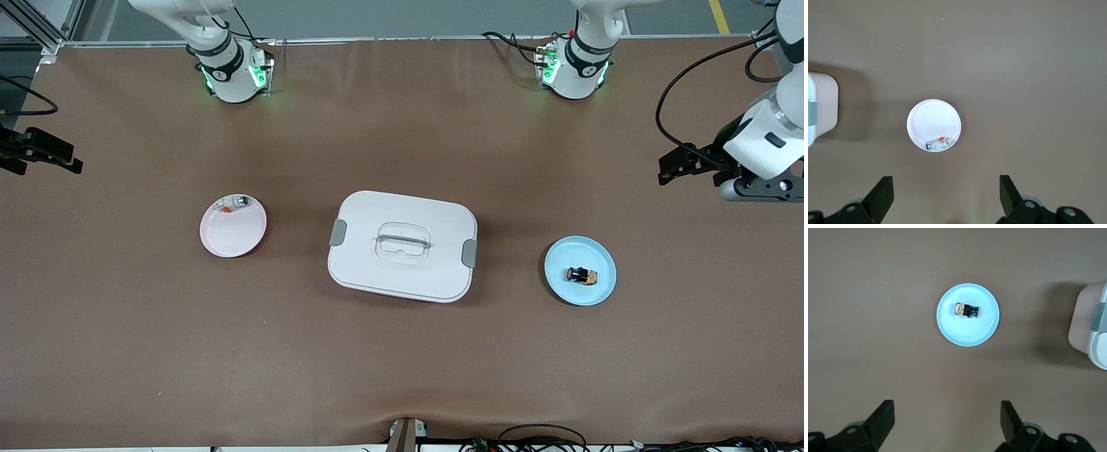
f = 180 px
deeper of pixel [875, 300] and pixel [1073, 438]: pixel [875, 300]
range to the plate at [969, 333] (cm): 56.0
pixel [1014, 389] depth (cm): 60.2
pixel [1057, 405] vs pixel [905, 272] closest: pixel [905, 272]
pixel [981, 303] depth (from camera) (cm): 54.0
